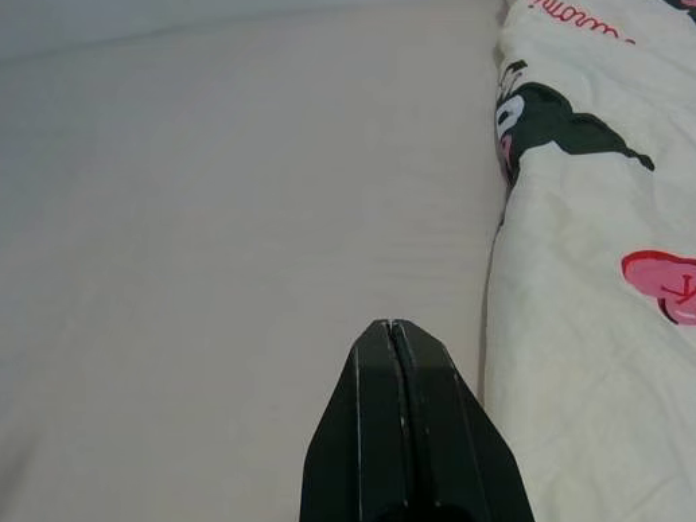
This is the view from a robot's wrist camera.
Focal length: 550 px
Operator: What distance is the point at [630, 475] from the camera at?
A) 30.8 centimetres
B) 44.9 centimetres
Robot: A
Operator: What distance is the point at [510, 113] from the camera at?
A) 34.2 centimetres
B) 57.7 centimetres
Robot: B
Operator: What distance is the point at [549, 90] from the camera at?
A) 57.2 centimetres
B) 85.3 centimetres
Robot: A
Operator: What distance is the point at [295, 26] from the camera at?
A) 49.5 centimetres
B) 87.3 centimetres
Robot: B
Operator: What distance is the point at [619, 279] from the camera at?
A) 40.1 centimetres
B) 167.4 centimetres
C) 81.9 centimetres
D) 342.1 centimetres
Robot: A
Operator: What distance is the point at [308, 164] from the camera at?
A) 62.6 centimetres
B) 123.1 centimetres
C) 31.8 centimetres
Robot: A
